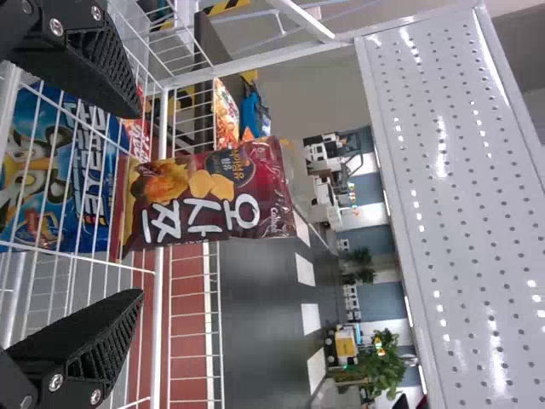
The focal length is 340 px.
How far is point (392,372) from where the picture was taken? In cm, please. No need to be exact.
Somewhere near 631 cm.
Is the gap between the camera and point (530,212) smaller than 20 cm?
No.
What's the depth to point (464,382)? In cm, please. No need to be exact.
The camera is 36 cm from point (464,382).
